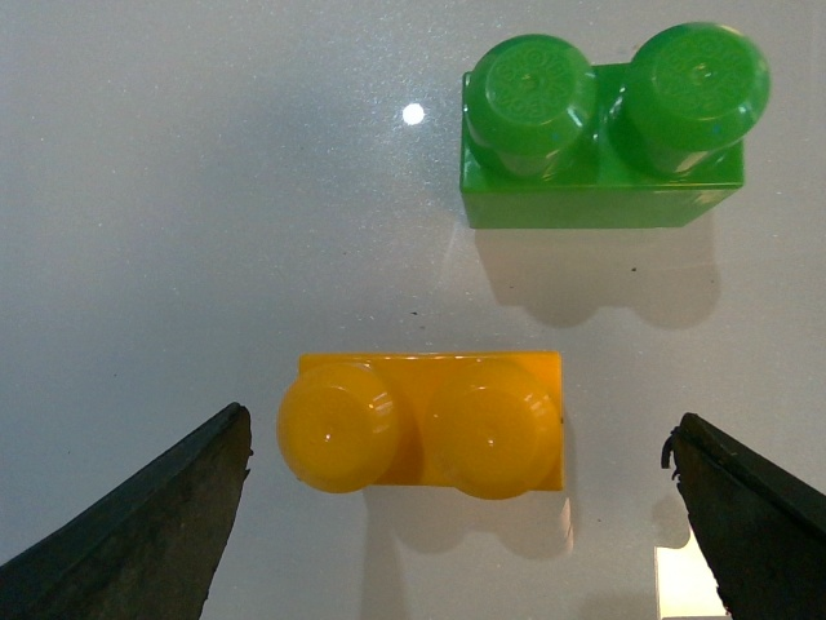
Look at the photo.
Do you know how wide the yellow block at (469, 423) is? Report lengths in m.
Approx. 0.029 metres.
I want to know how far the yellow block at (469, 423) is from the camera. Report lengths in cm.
Approx. 10.0 centimetres.
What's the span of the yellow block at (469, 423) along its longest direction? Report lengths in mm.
Approx. 56 millimetres.
